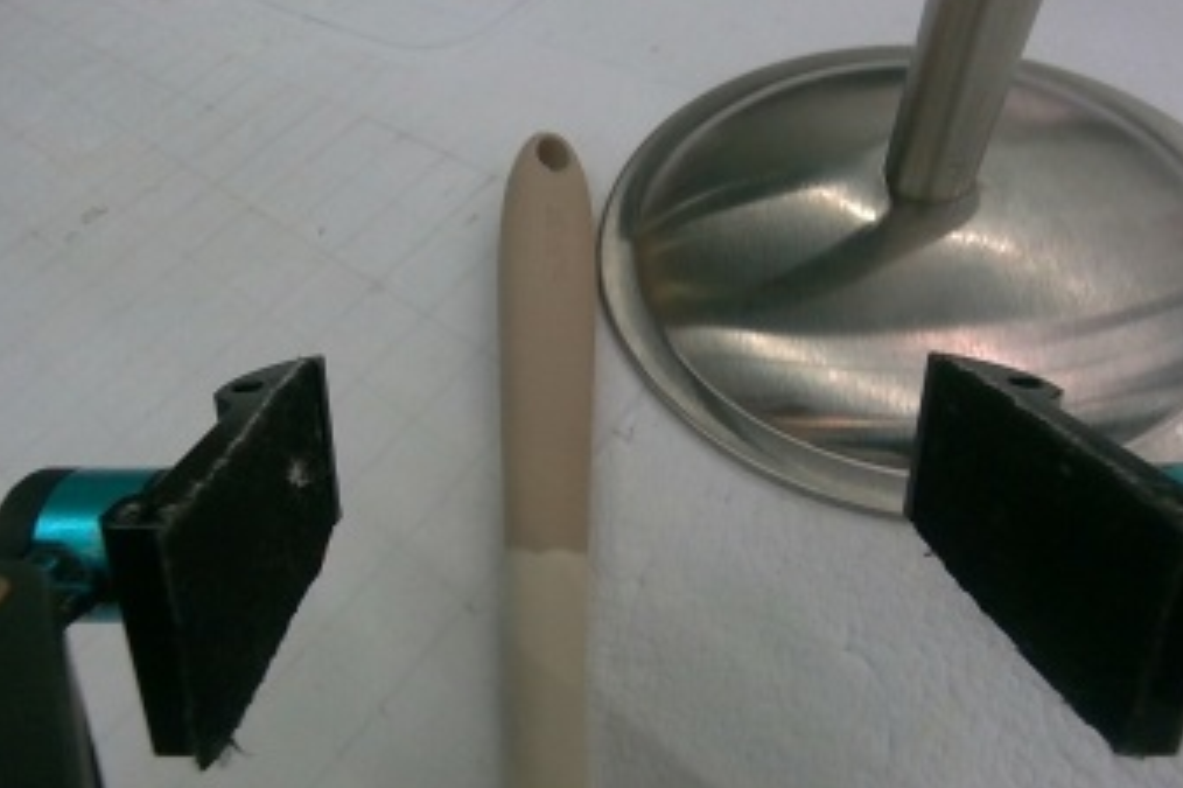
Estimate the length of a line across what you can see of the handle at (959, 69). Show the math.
Physical span ≈ 1.8 cm
Edges: (914, 54), (1007, 85)
Span in the image = √((1007 - 914)² + (85 - 54)²) = 98 px
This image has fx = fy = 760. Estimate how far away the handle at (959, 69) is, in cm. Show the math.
Depth = focal length · physical span / span in the image = 760 · 1.8 / 98 = 14.0 cm
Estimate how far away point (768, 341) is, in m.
0.165
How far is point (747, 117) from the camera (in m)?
0.210
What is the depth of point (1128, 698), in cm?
6.4
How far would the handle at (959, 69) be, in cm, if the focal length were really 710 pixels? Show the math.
Depth = focal length · physical span / span in the image = 710 · 1.8 / 98 = 13.0 cm
